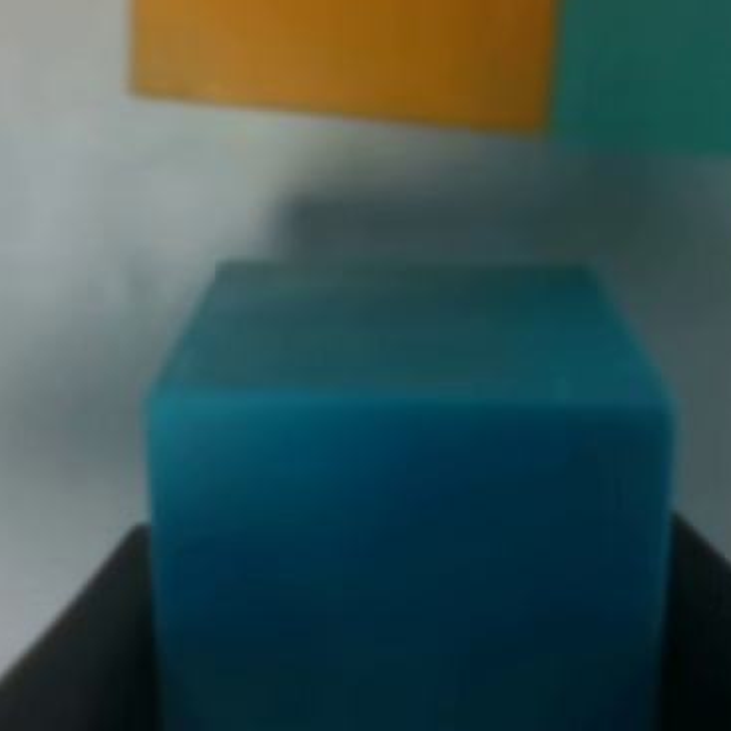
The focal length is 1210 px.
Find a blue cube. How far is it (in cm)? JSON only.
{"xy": [409, 469], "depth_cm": 9.8}
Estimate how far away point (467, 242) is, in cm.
16.0
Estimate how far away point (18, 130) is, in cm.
16.0
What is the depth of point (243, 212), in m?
0.160
